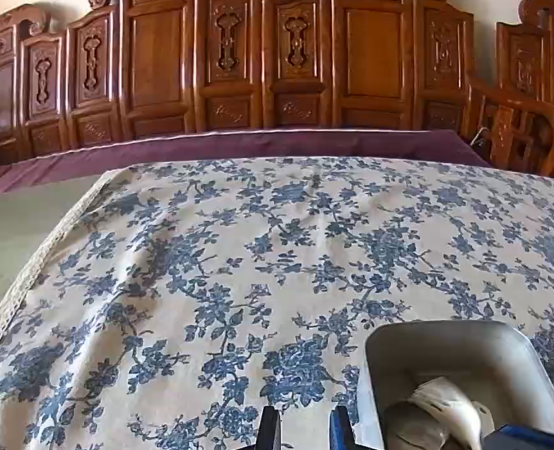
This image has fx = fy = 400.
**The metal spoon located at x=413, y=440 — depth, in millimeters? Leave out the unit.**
203

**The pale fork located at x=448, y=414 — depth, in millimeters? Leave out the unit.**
214

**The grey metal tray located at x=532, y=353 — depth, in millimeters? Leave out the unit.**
215

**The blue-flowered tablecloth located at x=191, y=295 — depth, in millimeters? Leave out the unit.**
360

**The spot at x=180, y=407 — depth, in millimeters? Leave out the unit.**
251

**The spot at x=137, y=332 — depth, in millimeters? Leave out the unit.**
321

